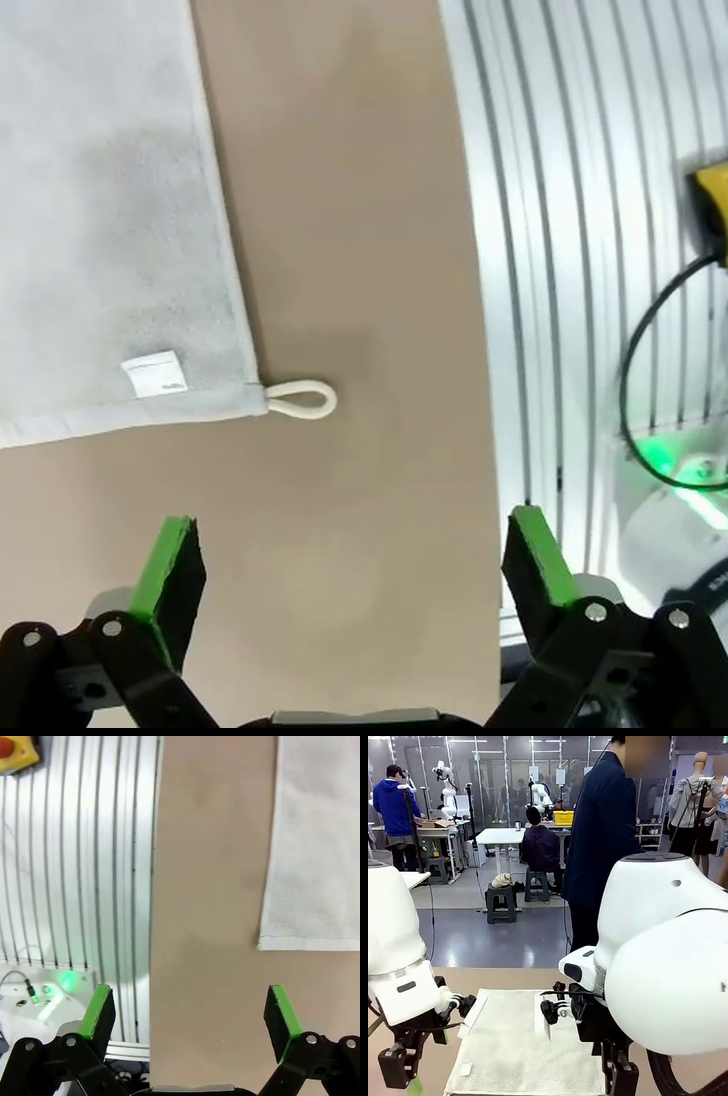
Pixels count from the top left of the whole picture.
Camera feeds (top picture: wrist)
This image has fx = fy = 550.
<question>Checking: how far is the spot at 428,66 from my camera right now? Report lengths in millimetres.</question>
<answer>Depth: 234 mm.</answer>
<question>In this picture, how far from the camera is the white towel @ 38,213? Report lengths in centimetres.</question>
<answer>25.7 cm or so.</answer>
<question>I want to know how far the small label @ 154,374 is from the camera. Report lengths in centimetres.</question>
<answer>Roughly 28.6 cm.</answer>
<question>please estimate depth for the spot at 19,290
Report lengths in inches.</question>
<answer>About 10.7 in from the camera.</answer>
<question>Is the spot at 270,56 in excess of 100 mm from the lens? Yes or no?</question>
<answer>Yes</answer>
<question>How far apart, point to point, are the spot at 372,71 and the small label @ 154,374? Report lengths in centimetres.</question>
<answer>Just about 19.3 cm.</answer>
